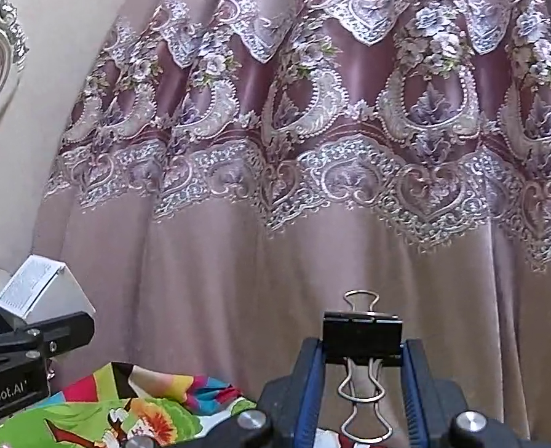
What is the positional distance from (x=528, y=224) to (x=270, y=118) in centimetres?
54.8

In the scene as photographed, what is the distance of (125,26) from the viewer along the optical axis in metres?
1.078

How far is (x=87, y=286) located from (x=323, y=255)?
0.589 m

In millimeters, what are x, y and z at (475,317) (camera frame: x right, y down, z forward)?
(314, 149, 527)

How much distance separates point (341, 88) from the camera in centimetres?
71.4

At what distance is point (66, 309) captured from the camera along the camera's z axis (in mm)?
179

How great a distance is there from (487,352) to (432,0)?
2.182ft

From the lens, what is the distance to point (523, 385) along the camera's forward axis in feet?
1.586

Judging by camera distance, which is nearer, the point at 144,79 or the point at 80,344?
the point at 80,344

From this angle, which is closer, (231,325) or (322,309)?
(322,309)

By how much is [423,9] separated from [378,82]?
0.586 ft

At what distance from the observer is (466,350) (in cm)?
53.1

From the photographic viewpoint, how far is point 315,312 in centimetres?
66.8

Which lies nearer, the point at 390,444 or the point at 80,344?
the point at 80,344

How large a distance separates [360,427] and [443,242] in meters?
0.382

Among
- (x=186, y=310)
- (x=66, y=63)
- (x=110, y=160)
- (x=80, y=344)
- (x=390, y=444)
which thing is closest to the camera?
(x=80, y=344)

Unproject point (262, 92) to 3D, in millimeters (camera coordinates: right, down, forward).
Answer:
(-40, -317, 880)

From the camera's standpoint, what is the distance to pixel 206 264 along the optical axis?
0.819 metres

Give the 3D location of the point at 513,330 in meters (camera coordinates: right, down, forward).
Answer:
(0.383, 0.174, 0.510)

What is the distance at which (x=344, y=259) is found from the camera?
2.189 feet

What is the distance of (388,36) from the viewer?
698 mm

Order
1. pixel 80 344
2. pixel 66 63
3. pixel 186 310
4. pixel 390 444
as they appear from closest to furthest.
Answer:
1. pixel 80 344
2. pixel 390 444
3. pixel 186 310
4. pixel 66 63

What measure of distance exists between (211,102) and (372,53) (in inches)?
14.66
